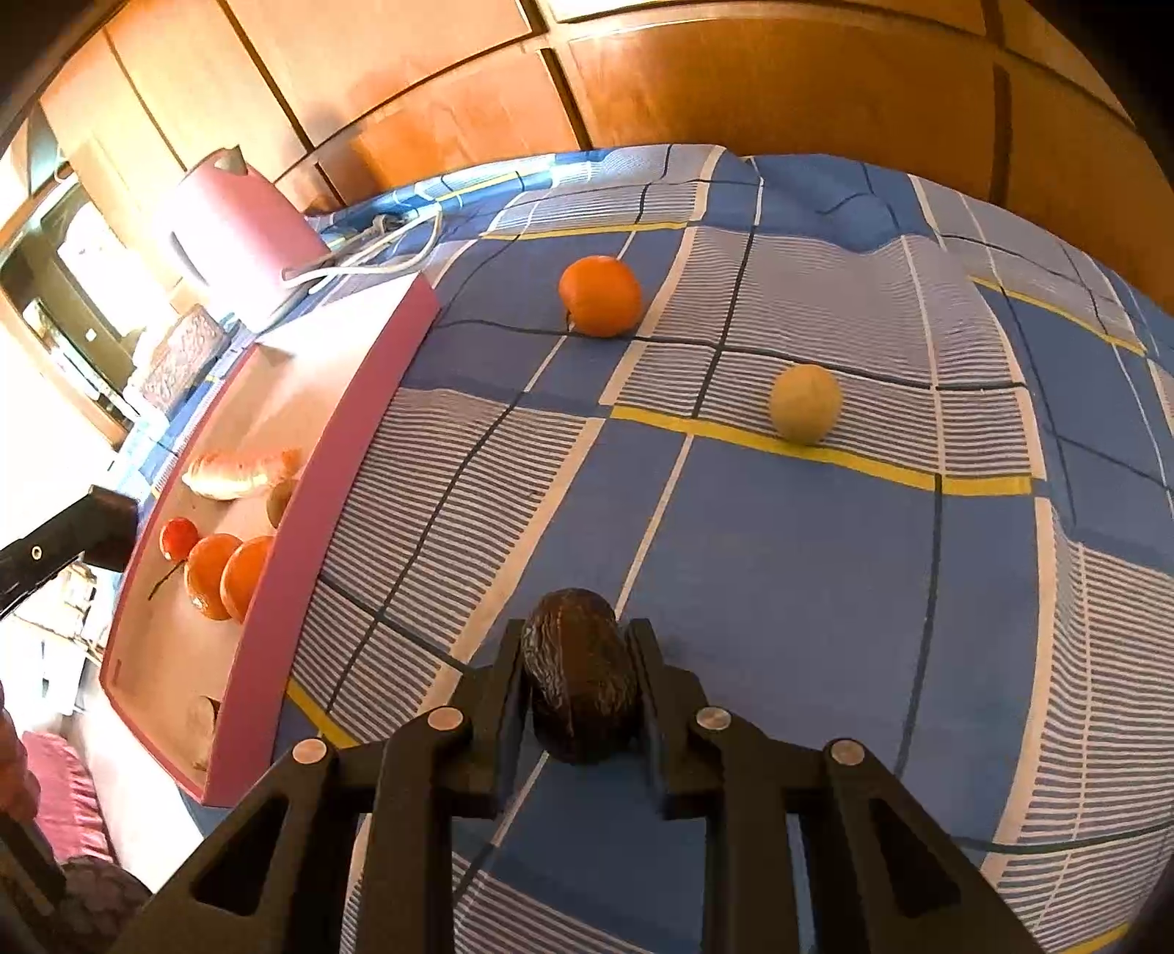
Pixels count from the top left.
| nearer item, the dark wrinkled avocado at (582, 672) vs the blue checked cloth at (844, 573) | The dark wrinkled avocado |
